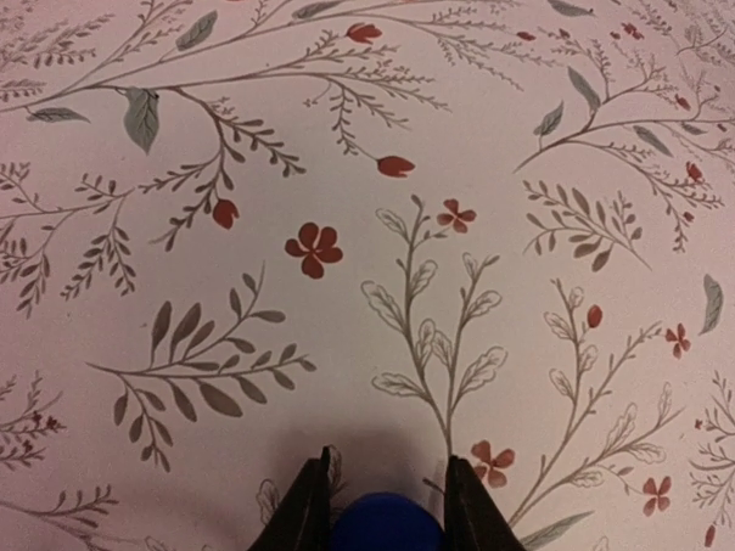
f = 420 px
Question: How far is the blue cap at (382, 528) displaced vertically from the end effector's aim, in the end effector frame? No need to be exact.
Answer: 5 millimetres down.

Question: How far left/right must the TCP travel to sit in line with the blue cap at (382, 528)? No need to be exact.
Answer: 1 millimetre to the left.

